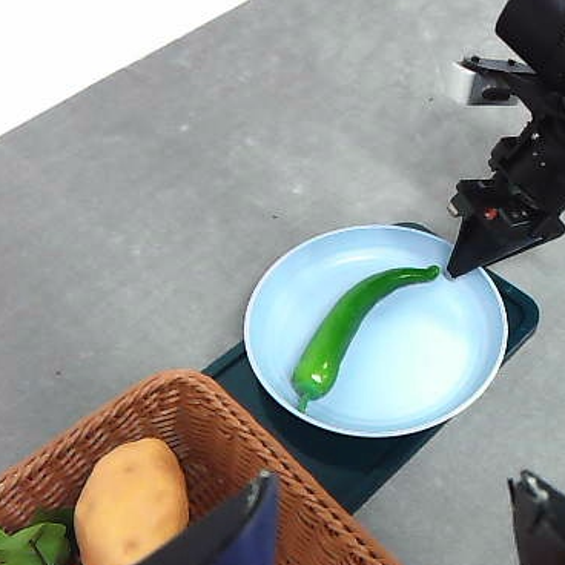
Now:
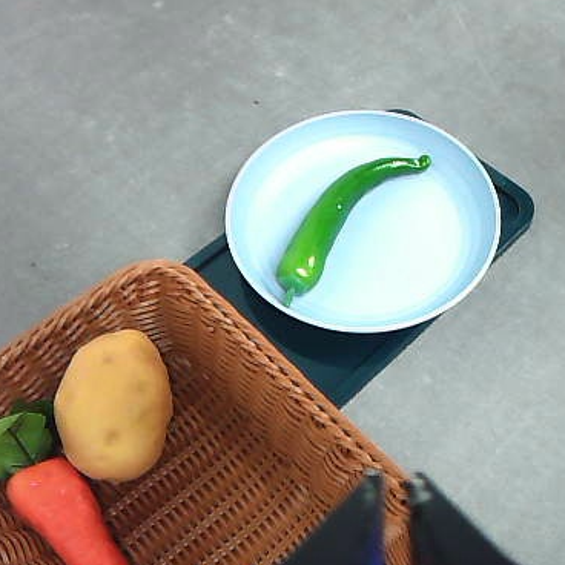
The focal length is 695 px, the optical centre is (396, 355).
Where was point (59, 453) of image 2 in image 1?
[76, 563]
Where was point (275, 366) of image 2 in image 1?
[290, 473]
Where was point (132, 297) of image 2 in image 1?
[154, 406]
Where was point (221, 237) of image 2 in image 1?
[240, 344]
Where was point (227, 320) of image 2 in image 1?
[244, 427]
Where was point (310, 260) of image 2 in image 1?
[325, 366]
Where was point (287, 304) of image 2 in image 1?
[302, 409]
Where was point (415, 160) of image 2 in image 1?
[424, 270]
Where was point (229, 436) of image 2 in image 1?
hidden
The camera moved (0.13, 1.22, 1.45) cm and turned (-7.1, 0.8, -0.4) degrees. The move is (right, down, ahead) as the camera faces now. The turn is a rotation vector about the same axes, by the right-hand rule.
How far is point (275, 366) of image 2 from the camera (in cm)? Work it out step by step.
In image 1: (290, 473)
Lens distortion: small
With the camera's turn undone = (290, 473) rotated by (7.1, -0.8, 0.4) degrees = (281, 385)
Shift in y = 385 − 366 = 19 px
Pixels from centre = 385 − 355 = 30 px
Depth = (focal length × move down − pixels from centre × move ahead) ÷ shift = (695 × 1.22 − 30 × 1.45) ÷ 19 = (847.9 − 43.5) ÷ 19 = 804.4 ÷ 19 = 42.3 cm
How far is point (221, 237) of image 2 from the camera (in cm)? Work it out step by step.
In image 1: (240, 344)
Lens distortion: small
With the camera's turn undone = (240, 344) rotated by (7.1, -0.8, 0.4) degrees = (229, 256)
Shift in y = 256 − 237 = 19 px
Pixels from centre = 256 − 355 = -99 px
Depth = (focal length × move down − pixels from centre × move ahead) ÷ shift = (695 × 1.22 − (-99) × 1.45) ÷ 19 = (847.9 − (-143.55)) ÷ 19 = 991.45 ÷ 19 = 52.2 cm
